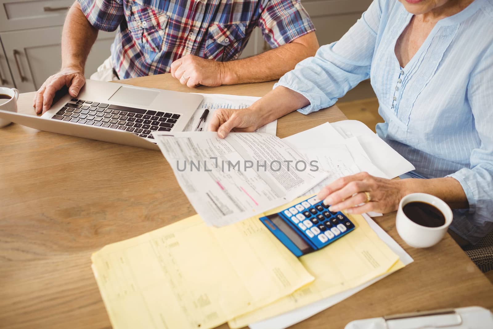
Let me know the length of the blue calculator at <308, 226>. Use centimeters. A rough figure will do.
14
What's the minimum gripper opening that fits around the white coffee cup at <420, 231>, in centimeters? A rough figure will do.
8
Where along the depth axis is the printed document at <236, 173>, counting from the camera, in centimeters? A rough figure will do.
87
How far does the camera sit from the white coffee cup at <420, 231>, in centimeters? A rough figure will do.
75
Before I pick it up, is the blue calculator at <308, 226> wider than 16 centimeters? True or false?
false
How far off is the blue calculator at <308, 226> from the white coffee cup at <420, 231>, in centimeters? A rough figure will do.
17
